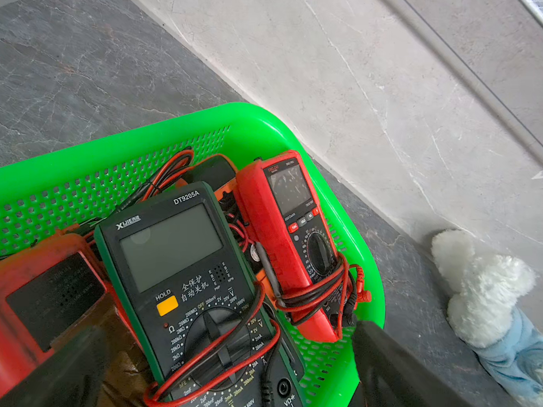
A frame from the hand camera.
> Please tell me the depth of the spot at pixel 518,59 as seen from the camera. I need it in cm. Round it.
about 36 cm
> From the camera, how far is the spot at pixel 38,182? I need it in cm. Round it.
about 15 cm
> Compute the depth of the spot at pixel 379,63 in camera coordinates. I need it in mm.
about 394 mm
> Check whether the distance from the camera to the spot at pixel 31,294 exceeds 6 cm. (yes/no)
yes
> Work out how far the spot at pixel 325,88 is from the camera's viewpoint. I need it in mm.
about 437 mm
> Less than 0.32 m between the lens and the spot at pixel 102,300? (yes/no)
yes
